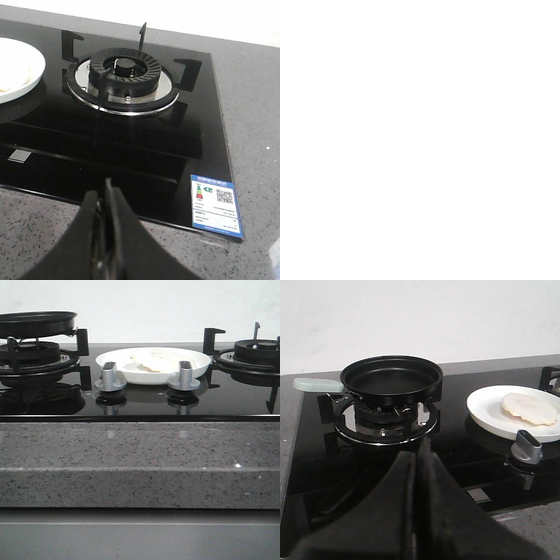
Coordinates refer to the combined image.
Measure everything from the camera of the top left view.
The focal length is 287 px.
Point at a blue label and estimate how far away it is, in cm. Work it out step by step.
Pixel: (216, 206)
Edge pixels: (191, 208), (238, 206)
Apparent size = √((238 − 191)² + (208 − 206)²) = 47 px
Real size ≈ 4.8 cm
Depth = focal length × real size ÷ apparent size = 287 × 4.8 ÷ 47 = 29.3 cm
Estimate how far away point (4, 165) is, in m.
0.309
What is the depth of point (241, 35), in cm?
65.3
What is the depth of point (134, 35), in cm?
62.8
